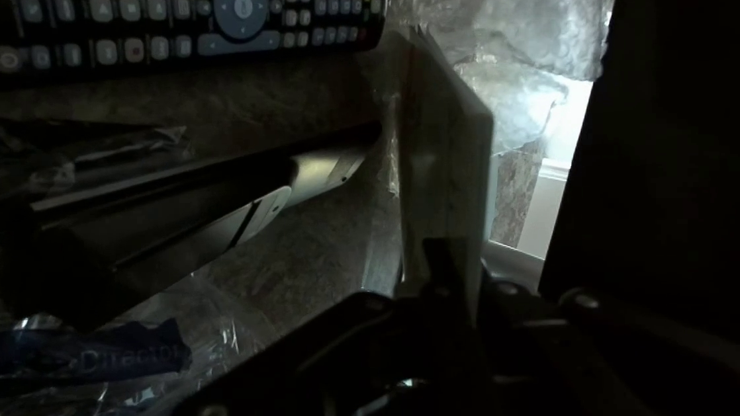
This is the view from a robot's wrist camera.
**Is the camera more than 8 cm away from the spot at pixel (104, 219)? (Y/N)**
Y

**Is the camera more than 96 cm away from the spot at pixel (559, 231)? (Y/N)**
N

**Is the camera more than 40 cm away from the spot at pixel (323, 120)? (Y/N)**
N

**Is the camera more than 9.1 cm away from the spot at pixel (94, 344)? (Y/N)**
Y

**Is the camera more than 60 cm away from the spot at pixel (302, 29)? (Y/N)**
N

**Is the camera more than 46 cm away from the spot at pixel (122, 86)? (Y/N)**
N

